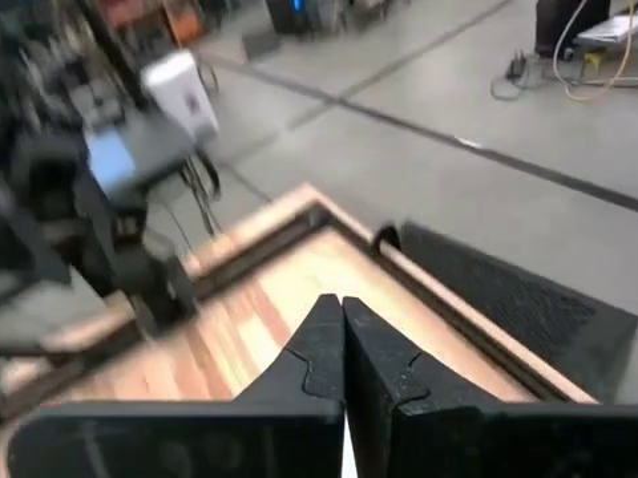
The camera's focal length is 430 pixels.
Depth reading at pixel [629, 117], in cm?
It's 243 centimetres away.
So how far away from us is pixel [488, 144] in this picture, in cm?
I'd say 262 centimetres.
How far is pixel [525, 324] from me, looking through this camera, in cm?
It's 92 centimetres away.
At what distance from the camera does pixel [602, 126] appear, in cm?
Depth: 242 centimetres.
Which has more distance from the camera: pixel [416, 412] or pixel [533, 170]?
Farther: pixel [533, 170]
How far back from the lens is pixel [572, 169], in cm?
Somewhere near 224 centimetres.
